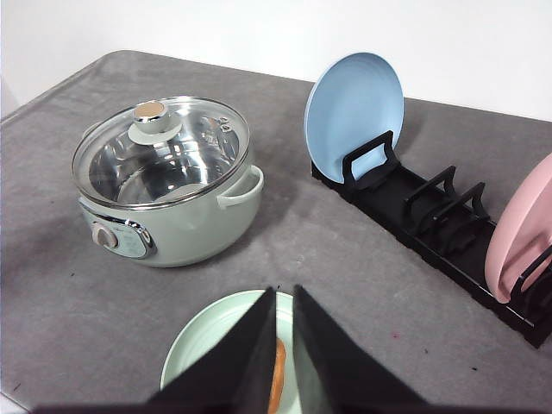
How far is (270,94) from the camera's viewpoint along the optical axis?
879mm

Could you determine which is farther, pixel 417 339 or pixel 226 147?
pixel 226 147

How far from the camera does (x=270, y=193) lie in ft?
2.149

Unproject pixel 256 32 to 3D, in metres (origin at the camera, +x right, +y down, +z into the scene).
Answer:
(-0.062, -0.397, 0.894)

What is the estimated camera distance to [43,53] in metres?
1.266

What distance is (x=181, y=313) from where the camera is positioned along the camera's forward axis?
0.509 meters

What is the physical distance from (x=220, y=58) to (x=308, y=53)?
242mm

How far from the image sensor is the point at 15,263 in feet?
1.921

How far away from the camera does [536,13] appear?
643mm

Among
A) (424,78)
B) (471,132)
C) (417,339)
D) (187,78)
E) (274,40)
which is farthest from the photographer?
(187,78)

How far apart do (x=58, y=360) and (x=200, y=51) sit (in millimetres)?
783

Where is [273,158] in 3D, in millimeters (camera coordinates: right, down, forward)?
(-18, -88, 720)

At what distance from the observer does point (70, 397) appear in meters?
0.444

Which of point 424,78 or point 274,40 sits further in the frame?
point 274,40

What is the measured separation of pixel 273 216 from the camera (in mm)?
619

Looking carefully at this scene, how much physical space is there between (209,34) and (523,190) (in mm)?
813

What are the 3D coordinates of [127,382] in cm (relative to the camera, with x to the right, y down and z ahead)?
(-18.0, 20.3, 45.2)

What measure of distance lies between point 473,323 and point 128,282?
45.5 cm

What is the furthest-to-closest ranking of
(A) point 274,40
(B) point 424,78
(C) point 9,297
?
(A) point 274,40
(B) point 424,78
(C) point 9,297

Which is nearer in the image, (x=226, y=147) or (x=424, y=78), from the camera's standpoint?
(x=226, y=147)

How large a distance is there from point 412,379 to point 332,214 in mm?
261

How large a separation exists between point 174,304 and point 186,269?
55mm

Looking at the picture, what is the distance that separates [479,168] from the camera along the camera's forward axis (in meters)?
0.662
